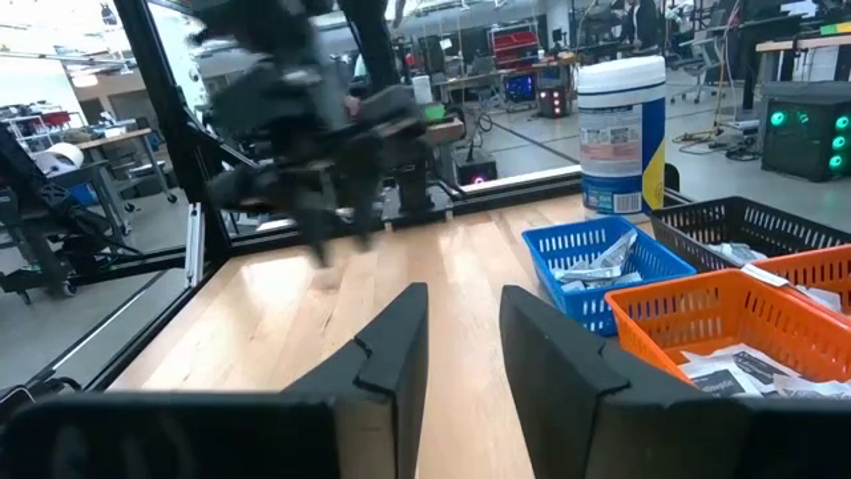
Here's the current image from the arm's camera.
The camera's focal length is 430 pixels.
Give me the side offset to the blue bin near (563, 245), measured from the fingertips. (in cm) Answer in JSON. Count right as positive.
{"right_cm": 15.0}
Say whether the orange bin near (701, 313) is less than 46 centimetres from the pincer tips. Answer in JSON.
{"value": true}
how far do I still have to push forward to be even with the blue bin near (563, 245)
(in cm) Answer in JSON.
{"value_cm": 37.7}
